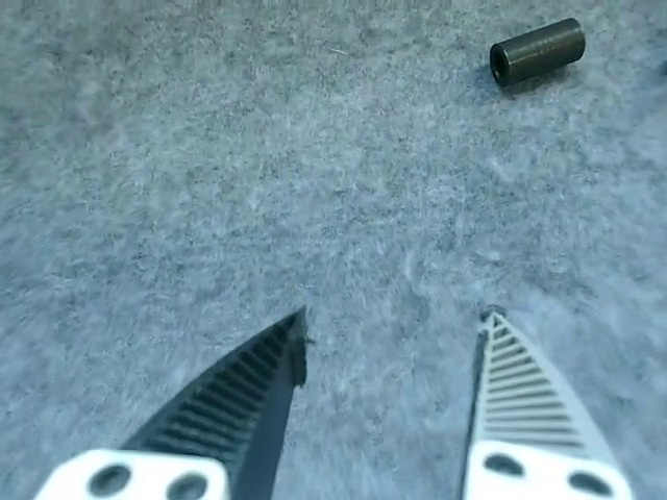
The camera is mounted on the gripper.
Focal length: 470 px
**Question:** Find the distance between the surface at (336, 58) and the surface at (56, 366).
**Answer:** 0.187 meters

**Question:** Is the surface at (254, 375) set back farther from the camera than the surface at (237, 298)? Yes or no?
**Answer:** no

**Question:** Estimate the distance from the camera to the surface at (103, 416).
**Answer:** 0.204 meters

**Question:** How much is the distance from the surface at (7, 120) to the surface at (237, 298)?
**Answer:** 0.144 meters

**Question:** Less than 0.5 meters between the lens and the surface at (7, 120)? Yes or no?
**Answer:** yes

